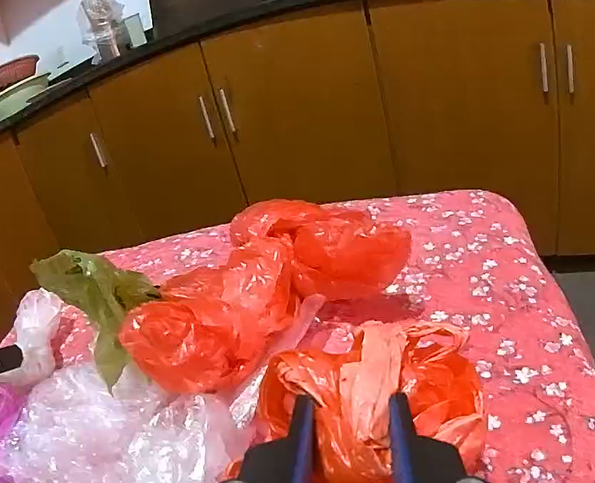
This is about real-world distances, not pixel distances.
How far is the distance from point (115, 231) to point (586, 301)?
1.338 m

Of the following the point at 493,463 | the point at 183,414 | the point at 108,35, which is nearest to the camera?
the point at 493,463

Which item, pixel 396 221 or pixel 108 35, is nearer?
pixel 396 221

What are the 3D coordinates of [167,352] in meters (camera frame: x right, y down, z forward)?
(-0.063, 0.051, 0.198)

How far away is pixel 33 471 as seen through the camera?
185 mm

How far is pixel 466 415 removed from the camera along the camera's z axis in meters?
0.116

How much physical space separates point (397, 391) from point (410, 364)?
1.5cm

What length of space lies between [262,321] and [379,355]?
0.134 metres

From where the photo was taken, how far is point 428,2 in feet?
2.528

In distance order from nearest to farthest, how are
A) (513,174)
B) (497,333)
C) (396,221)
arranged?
(497,333) → (396,221) → (513,174)

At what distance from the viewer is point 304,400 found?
0.380 feet

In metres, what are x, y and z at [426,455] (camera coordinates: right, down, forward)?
(0.028, 0.046, 0.085)

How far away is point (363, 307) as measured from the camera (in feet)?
0.978

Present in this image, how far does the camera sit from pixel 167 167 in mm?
1128

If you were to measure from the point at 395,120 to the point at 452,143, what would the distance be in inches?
5.29

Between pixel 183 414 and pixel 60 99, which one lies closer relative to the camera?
pixel 183 414

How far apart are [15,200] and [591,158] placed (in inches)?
63.94

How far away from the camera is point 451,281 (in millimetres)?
296

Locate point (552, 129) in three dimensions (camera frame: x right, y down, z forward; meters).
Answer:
(0.540, -0.263, 0.820)

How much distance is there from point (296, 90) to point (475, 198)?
0.646 m

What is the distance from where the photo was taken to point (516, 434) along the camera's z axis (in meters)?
0.177

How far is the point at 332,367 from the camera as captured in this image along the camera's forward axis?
0.127 m

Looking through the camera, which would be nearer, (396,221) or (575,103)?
(396,221)
